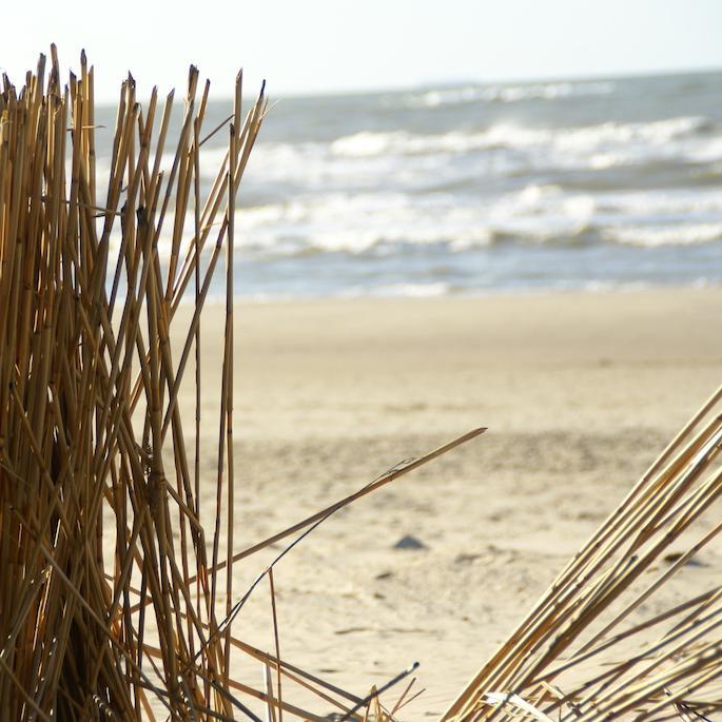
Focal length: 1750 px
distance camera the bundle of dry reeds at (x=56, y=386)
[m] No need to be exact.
2.3

